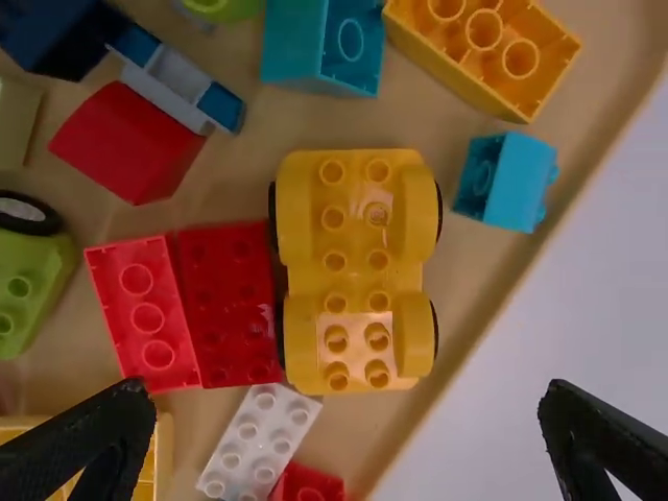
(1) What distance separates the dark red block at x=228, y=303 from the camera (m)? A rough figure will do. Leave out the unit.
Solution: 0.15
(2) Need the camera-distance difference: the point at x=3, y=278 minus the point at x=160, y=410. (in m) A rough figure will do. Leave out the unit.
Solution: -0.04
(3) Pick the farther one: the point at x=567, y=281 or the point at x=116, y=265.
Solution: point at x=567, y=281
